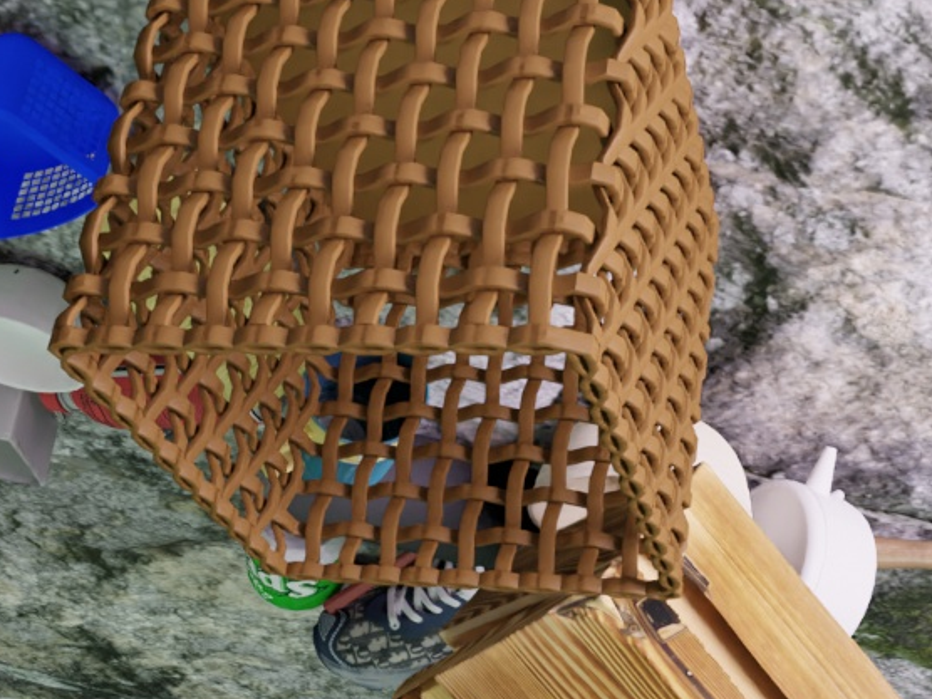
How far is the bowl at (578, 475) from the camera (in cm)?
103.8
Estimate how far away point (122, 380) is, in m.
1.017
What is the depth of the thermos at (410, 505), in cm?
112.3
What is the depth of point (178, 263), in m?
0.857
